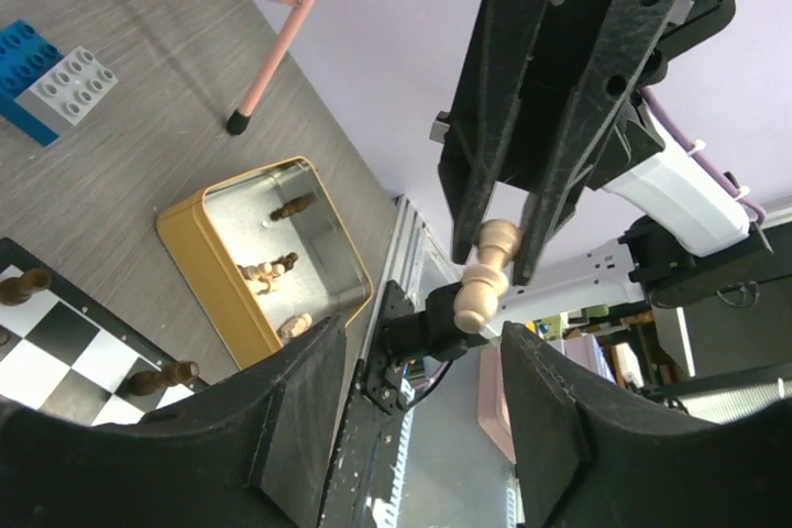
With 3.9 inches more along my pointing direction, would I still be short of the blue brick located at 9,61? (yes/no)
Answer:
Yes.
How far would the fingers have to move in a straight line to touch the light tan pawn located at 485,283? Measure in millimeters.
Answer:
25
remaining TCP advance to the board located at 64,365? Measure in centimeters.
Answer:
6.1
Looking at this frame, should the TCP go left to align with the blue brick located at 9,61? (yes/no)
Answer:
Yes.
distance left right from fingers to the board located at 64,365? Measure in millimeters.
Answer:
227 to the left
